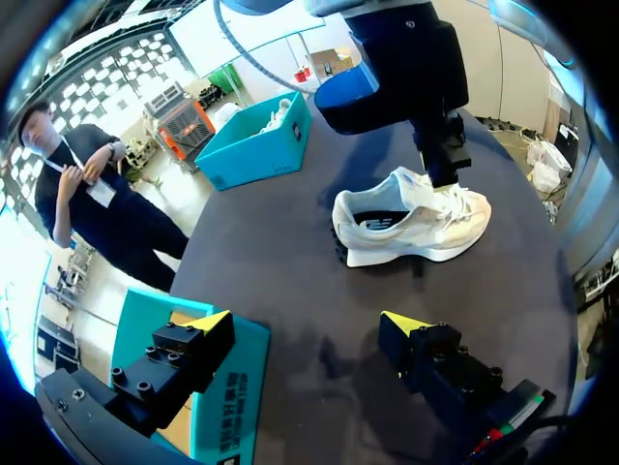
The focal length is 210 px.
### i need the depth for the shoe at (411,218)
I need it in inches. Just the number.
9.4

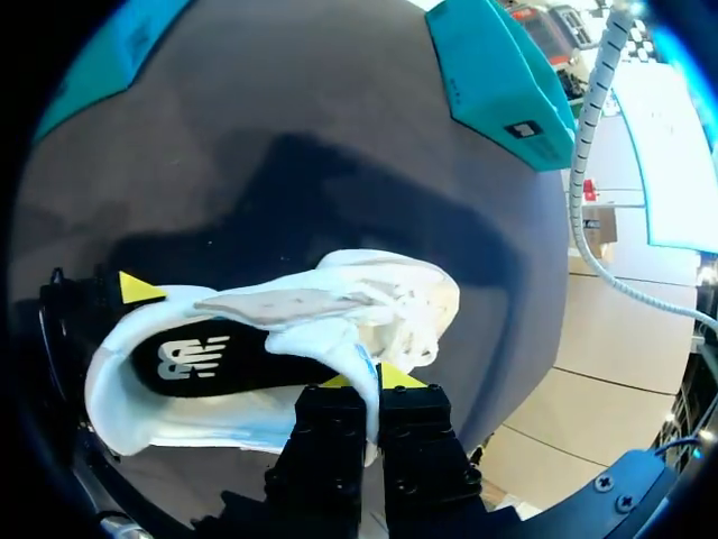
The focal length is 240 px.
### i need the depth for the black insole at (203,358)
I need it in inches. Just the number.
4.8

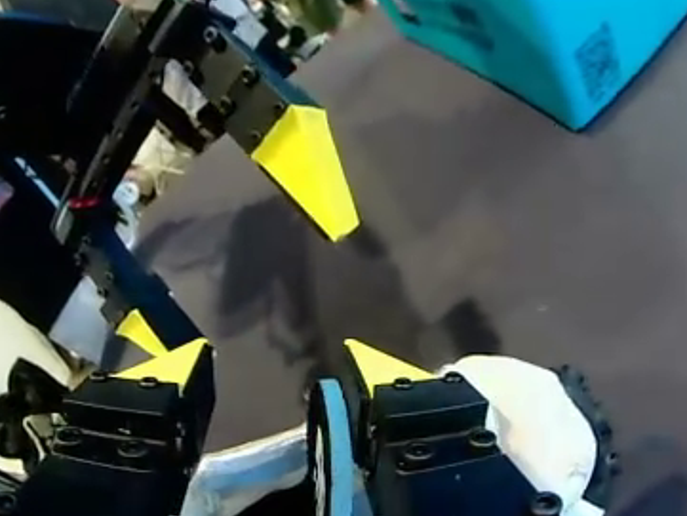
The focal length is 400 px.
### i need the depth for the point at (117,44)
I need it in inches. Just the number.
4.4

